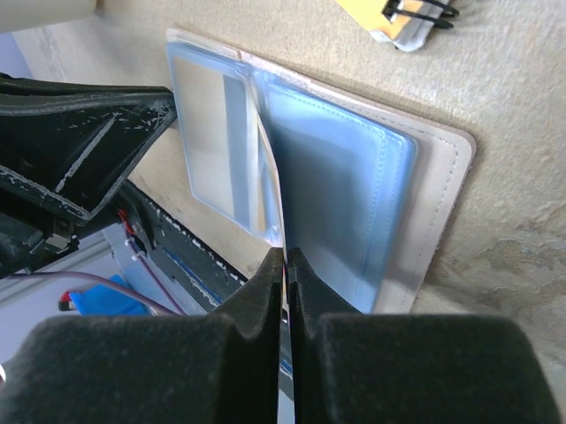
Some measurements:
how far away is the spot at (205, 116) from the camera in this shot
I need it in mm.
178 mm
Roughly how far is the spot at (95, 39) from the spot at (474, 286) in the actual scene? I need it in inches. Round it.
12 in
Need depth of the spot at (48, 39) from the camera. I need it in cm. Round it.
37 cm
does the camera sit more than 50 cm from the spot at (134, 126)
No
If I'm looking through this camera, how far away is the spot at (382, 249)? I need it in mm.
131 mm
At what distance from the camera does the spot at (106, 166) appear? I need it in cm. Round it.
19 cm
